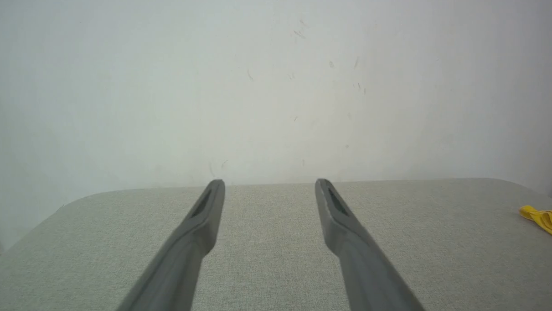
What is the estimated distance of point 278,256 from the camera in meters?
0.292

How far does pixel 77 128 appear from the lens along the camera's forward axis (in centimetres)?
56.9

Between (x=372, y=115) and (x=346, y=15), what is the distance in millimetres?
260

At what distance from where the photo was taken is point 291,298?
0.241 meters

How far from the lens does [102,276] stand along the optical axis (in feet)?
0.891

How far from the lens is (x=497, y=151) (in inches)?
27.48

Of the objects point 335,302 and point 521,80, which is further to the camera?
point 521,80

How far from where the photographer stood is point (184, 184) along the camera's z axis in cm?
65.1

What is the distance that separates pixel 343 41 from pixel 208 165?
18.74 inches

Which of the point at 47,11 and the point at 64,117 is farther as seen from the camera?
the point at 64,117

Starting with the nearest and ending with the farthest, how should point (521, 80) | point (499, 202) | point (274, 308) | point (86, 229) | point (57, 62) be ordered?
1. point (274, 308)
2. point (86, 229)
3. point (499, 202)
4. point (57, 62)
5. point (521, 80)

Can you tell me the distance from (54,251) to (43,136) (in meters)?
0.425

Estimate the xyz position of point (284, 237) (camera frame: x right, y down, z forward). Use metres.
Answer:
(0.012, 0.118, 0.327)

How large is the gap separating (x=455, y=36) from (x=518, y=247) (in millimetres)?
520

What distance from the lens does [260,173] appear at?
2.163ft

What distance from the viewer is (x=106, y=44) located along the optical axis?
1.655ft

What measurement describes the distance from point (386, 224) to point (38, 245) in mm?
545

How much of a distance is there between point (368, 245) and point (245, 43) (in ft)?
1.814

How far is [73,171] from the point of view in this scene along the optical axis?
0.611 metres

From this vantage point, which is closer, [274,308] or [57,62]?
[274,308]

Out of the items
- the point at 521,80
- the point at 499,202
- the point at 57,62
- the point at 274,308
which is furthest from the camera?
the point at 521,80

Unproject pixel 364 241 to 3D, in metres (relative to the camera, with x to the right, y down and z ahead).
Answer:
(0.028, 0.027, 0.071)

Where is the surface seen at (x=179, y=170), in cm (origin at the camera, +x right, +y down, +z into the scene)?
(-27.1, 4.1, 63.5)
